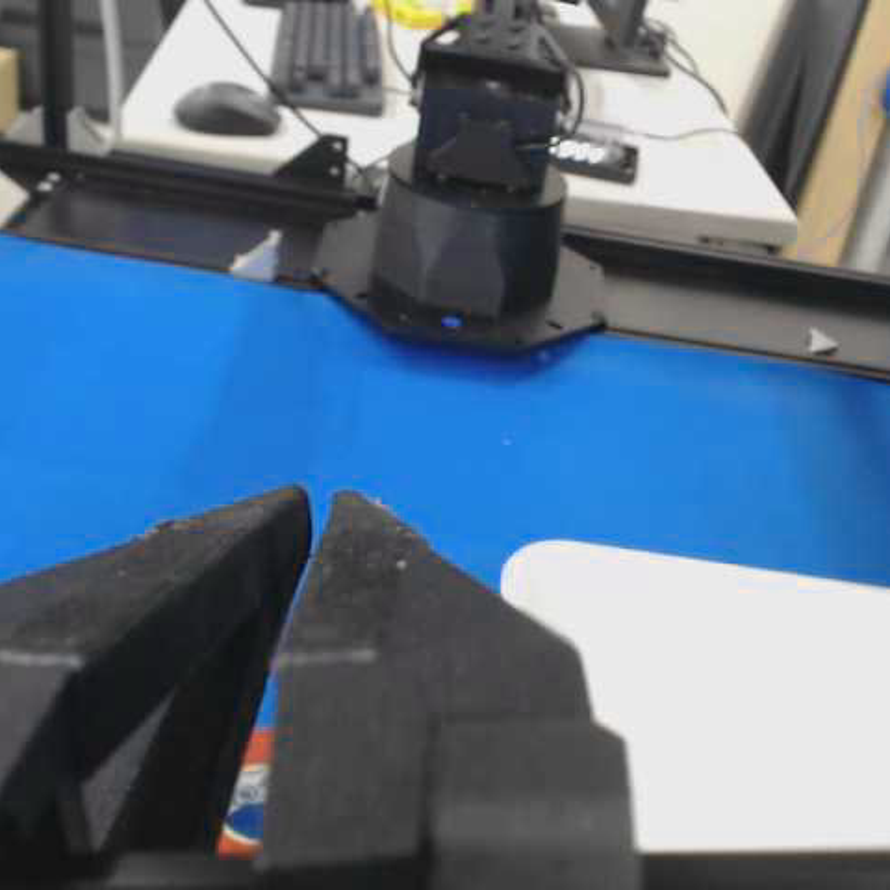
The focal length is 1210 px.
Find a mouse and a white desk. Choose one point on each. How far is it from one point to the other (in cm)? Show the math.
Mouse: at (227, 108), depth ≈ 106.4 cm
White desk: at (679, 175), depth ≈ 119.6 cm
Offset across the image ≈ 41.7 cm
Depth offset = 119.6 − 106.4 = 13.2 cm
Straight-line distance = √(offset across the image² + depth offset²) = √(41.7² + 13.2²) = 43.7 cm
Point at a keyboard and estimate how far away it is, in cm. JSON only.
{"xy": [321, 52], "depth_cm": 125.8}
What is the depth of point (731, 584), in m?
0.547
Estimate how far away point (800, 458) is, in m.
0.719
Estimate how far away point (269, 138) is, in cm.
107.6
